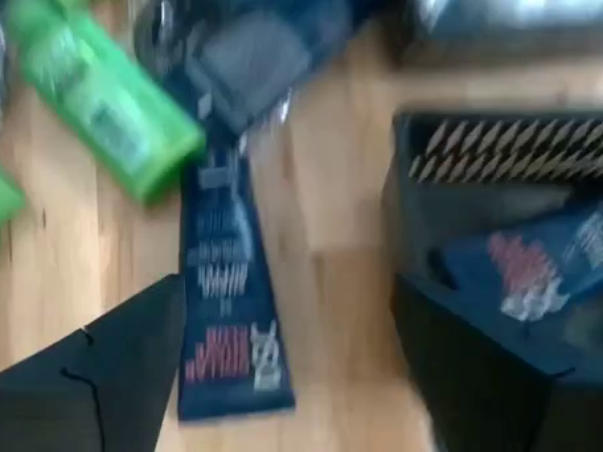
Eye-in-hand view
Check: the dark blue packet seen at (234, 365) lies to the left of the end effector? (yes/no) Yes.
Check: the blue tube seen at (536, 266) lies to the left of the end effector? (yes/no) No.
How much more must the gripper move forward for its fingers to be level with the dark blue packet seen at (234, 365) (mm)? 37 millimetres.
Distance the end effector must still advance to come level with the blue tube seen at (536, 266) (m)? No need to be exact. 0.06 metres.
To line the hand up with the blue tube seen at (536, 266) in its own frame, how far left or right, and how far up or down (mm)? 103 millimetres to the right / 25 millimetres down.
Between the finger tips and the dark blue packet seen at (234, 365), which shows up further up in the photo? The finger tips.
